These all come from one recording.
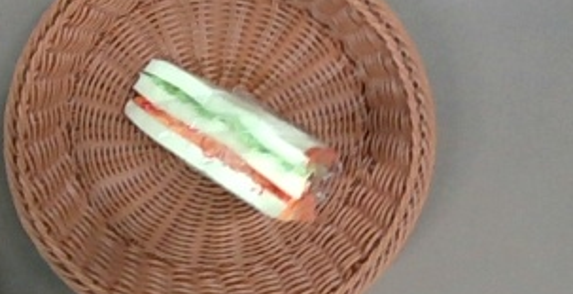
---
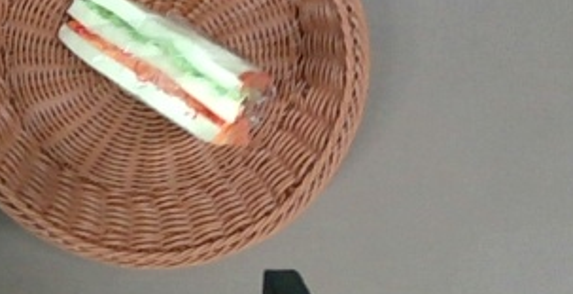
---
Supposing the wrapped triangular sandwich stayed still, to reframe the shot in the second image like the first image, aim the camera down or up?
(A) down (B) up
(B)
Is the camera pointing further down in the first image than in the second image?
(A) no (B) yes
(A)
